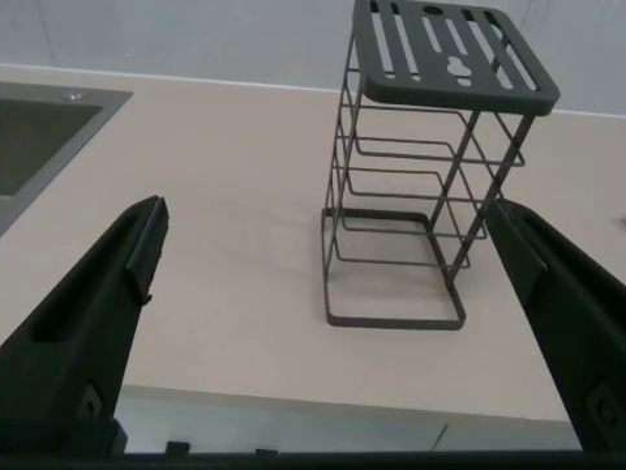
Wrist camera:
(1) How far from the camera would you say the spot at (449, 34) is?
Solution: The distance between the camera and the spot at (449, 34) comes out to 288 millimeters.
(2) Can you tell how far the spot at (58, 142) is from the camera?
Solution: Seen from the camera, the spot at (58, 142) lies at a depth of 641 millimeters.
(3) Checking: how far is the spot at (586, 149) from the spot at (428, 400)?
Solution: The segment joining the spot at (586, 149) and the spot at (428, 400) has a length of 534 millimeters.
